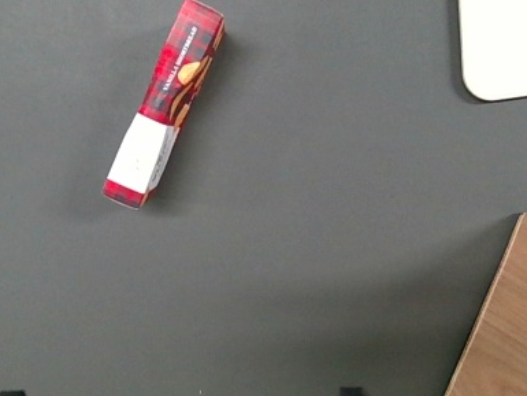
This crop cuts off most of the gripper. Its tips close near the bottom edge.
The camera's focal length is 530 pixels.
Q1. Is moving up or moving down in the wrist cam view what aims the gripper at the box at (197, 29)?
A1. up

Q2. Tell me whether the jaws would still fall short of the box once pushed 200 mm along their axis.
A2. Yes.

